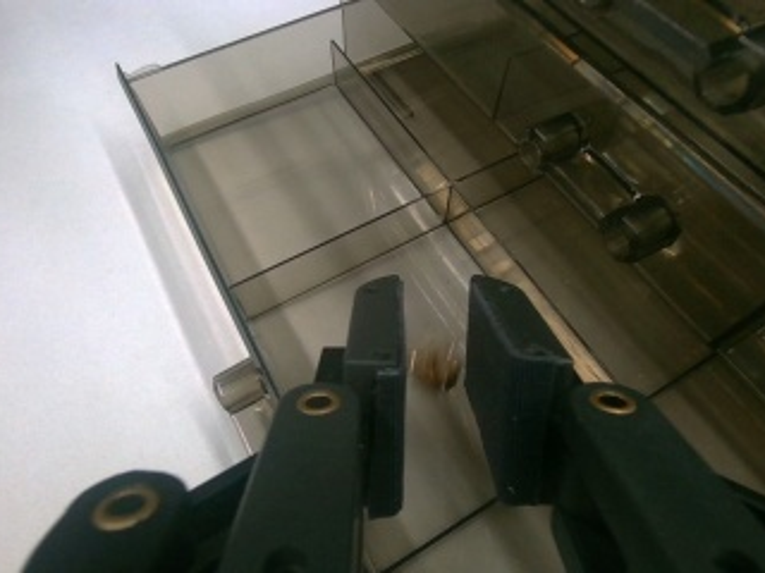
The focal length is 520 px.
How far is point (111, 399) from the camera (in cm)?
13.2
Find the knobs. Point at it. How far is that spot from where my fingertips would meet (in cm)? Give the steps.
Where the fingertips would meet: at (420, 316), depth ≈ 11.2 cm
Knobs: at (639, 225), depth ≈ 9.5 cm
Forward = object depth - fingertip depth = 9.5 - 11.2 = -1.7 cm
Right of the fingertips ≈ 3.9 cm
Down from the fingertips ≈ -1.8 cm
Total distance = sqrt(forward^2 + right^2 + down^2) = sqrt((-1.7)^2 + 3.9^2 + (-1.8)^2) = 4.6 cm
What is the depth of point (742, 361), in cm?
9.5
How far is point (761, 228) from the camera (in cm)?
8.1
